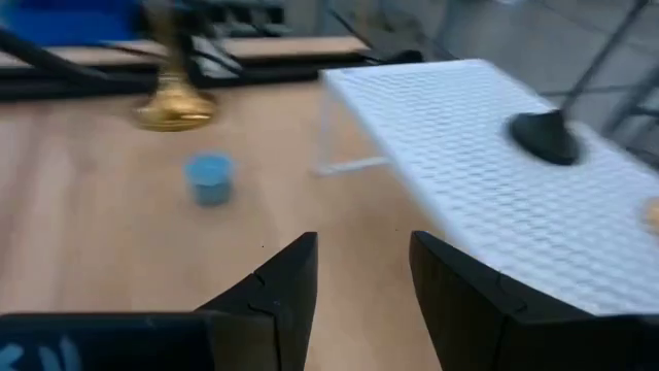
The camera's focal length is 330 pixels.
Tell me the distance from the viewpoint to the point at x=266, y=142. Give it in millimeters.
Around 457 millimeters.
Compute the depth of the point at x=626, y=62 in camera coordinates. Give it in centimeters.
Around 334.1 centimeters.
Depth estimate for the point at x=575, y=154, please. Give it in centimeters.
Around 27.6 centimeters.
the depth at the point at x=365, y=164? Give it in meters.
Around 0.451 meters.
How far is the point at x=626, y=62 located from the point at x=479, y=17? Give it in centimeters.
Around 153.3 centimeters.
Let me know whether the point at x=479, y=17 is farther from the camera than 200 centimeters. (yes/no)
Yes.
